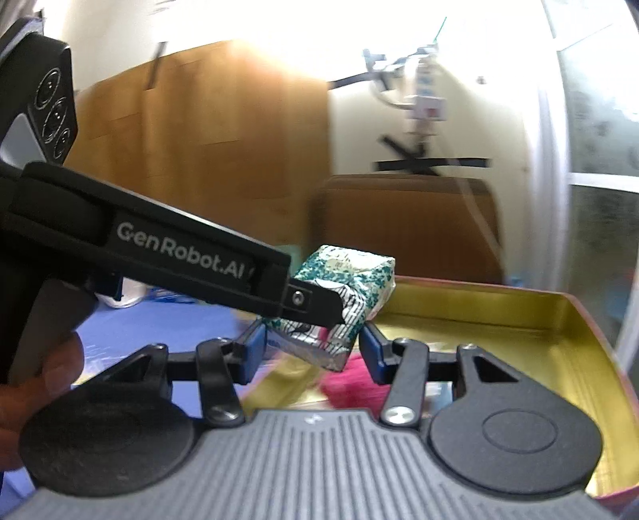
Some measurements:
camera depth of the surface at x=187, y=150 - 57.2 cm
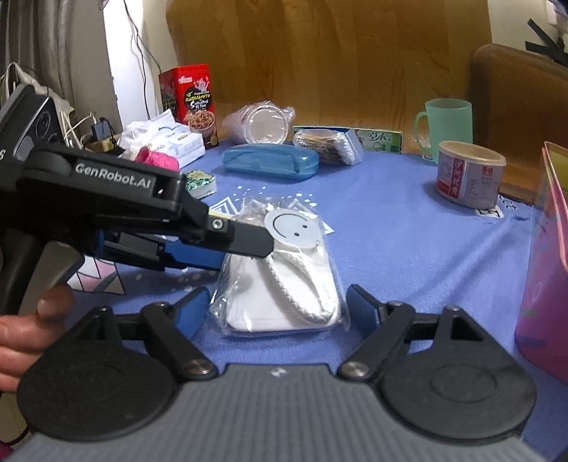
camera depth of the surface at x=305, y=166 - 31.3 cm
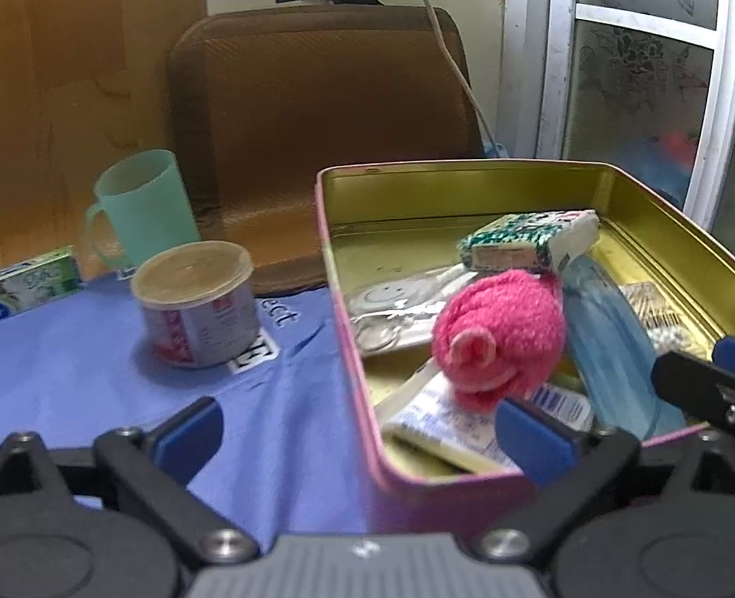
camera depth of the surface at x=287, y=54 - 44.0 cm
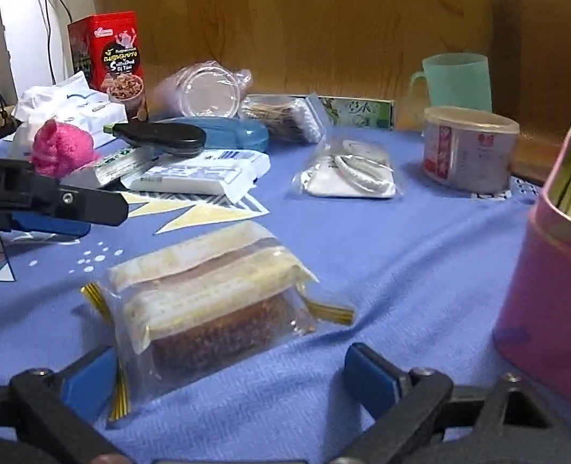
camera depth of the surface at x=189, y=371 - 14.6 cm
